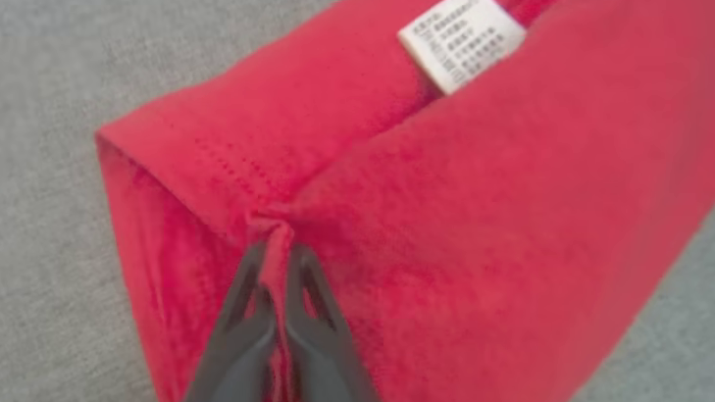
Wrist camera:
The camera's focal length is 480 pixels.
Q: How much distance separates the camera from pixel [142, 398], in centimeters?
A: 10.9 centimeters.
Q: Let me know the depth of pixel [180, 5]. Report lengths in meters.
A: Maybe 0.134 meters.
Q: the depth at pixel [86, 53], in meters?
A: The depth is 0.125 meters.
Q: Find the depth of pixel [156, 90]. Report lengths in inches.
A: It's about 5.0 inches away.
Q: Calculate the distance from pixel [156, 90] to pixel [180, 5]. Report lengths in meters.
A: ~0.027 meters
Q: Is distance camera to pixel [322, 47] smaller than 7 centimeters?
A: no
